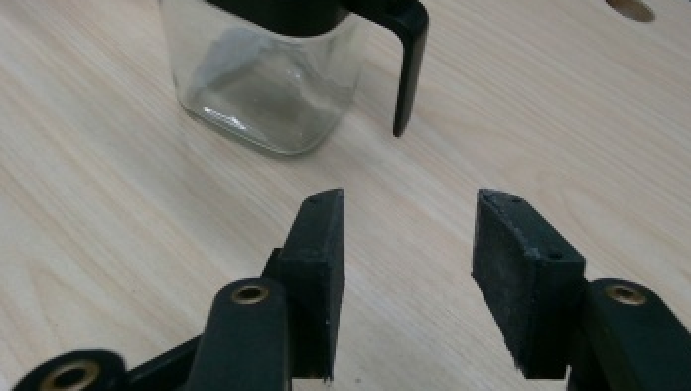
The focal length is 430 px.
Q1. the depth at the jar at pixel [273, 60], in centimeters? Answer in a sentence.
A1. The camera is separated from the jar at pixel [273, 60] by 17.0 centimeters.

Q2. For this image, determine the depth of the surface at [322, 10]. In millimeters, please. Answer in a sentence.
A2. The distance between the lens and the surface at [322, 10] is 138 millimeters.

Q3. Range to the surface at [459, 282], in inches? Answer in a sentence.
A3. From the lens, the surface at [459, 282] is about 7.0 inches away.

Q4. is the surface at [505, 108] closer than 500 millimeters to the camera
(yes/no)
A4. Yes.

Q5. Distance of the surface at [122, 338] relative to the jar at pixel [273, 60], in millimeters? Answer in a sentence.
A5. The actual distance between the jar at pixel [273, 60] and the surface at [122, 338] is close to 112 millimeters.

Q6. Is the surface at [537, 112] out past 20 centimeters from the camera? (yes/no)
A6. Yes.

